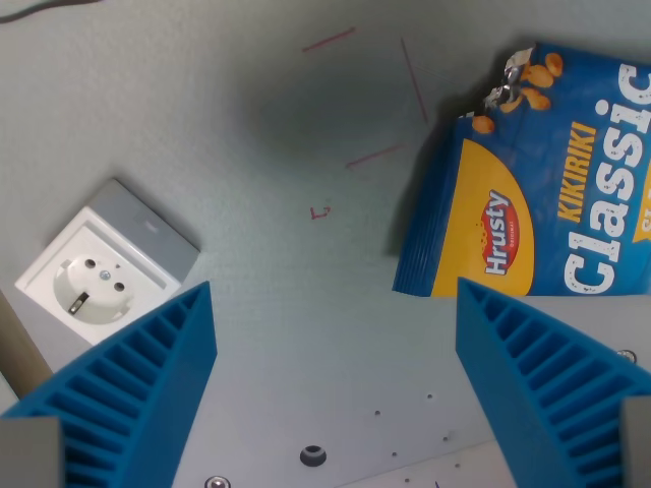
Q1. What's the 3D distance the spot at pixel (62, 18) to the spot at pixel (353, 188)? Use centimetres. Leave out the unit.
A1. 17

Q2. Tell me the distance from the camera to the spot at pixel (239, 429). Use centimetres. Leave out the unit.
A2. 42

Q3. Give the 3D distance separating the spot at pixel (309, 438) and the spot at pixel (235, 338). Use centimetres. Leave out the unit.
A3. 9

